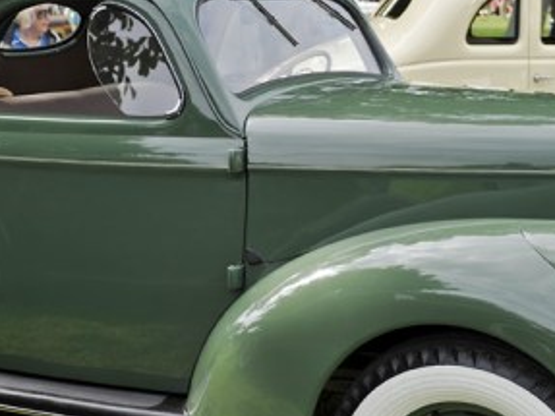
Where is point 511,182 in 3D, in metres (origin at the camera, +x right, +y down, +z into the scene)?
(0.70, -0.07, 3.09)

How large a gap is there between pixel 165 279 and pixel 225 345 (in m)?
0.39

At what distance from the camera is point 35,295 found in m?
3.53

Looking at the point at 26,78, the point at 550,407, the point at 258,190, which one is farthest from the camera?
the point at 26,78

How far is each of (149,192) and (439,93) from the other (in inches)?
42.6

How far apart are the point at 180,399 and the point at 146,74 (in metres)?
1.09

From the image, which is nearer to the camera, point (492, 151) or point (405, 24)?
point (492, 151)

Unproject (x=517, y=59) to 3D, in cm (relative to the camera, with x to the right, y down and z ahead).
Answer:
(174, -108, 755)

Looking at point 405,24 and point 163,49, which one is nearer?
point 163,49

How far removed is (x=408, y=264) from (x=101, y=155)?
111 cm

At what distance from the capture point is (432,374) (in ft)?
9.21

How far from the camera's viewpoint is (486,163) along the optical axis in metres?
3.10

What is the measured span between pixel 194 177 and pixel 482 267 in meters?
0.99

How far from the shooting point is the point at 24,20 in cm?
385

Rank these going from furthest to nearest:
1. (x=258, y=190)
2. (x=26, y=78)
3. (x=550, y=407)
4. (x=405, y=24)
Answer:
(x=405, y=24) → (x=26, y=78) → (x=258, y=190) → (x=550, y=407)

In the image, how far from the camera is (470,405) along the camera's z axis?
110 inches

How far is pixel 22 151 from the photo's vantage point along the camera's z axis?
3.47 m

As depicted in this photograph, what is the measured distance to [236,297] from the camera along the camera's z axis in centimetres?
328

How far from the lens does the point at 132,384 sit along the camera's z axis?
3457 mm

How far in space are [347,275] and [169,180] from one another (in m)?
0.72

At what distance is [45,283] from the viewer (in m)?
3.50

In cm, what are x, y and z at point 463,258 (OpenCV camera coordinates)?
(50, 14, 280)

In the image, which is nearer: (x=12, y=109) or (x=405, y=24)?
(x=12, y=109)
